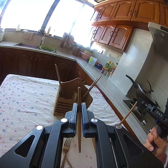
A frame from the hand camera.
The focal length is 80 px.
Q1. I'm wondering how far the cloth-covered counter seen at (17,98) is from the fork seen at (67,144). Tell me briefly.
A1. Approximately 0.320 metres.

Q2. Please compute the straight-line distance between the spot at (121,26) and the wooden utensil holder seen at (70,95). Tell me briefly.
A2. Best guess: 1.248 metres.

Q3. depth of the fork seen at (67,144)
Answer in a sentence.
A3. The camera is 0.237 metres from the fork seen at (67,144).

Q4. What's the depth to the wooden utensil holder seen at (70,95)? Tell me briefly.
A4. Roughly 0.359 metres from the viewpoint.

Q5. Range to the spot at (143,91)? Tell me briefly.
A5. 0.550 metres.

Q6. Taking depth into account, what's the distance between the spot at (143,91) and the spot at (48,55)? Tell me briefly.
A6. 1.314 metres or so.

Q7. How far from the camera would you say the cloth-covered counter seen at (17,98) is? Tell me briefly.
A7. Close to 0.293 metres.

